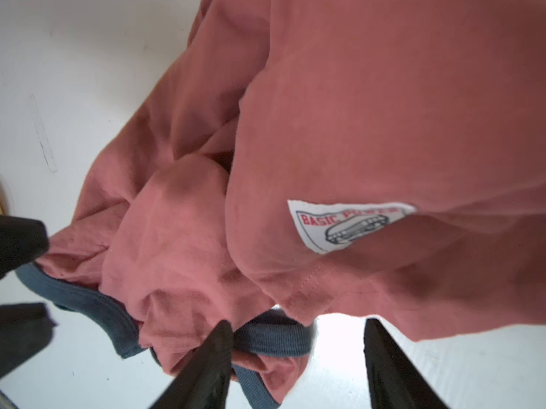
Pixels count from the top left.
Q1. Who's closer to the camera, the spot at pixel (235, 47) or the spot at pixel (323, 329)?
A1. spot at pixel (235, 47)

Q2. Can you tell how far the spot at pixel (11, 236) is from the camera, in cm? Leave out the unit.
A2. 10.7

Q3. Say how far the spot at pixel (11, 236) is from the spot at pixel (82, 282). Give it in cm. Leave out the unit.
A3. 11.3

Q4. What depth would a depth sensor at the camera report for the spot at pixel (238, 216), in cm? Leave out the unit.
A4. 11.2

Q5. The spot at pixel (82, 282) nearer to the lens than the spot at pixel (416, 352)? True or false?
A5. false

